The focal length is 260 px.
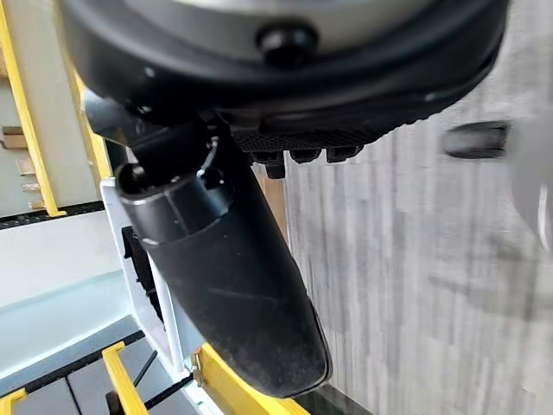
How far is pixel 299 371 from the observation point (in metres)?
0.084

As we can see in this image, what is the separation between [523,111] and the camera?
0.444 m

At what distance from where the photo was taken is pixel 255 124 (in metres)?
0.066

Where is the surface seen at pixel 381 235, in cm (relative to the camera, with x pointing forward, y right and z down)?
(72.5, 30.0, 4.9)

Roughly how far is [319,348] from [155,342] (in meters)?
0.951

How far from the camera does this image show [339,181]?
30.97 inches

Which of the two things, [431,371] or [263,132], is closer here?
[263,132]

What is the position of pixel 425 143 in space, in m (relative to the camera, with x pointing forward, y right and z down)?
(0.578, 0.337, -0.166)

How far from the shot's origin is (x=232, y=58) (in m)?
0.045

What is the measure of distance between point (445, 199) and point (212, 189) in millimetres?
652

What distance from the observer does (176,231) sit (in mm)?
60

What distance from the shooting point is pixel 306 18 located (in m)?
0.042

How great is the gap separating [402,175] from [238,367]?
26.02 inches

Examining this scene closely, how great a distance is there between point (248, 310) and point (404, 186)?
2.177ft

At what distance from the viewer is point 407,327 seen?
72.7 centimetres

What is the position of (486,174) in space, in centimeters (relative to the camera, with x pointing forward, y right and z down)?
(50.8, 41.5, -8.6)

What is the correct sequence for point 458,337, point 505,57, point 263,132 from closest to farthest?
point 263,132
point 505,57
point 458,337

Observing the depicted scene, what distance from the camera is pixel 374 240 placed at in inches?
29.34

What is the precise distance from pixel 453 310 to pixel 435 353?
142 mm

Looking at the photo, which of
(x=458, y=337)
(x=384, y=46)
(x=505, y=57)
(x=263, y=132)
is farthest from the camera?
(x=458, y=337)

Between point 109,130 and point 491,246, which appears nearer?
point 109,130

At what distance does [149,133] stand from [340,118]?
45 mm
